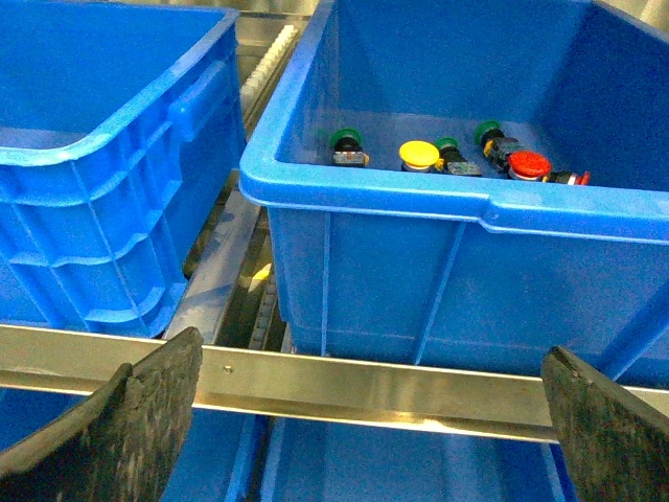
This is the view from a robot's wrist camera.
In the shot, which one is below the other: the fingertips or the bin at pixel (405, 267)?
the fingertips
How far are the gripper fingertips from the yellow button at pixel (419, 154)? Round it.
0.36 m
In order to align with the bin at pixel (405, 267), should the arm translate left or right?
right
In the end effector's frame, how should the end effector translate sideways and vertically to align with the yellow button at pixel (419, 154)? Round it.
right by 0.08 m / down by 0.05 m
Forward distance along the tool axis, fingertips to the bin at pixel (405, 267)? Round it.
0.11 m
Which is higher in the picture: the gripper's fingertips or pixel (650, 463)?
the gripper's fingertips
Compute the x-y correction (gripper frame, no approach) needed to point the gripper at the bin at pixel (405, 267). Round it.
right by 0.03 m / down by 0.05 m
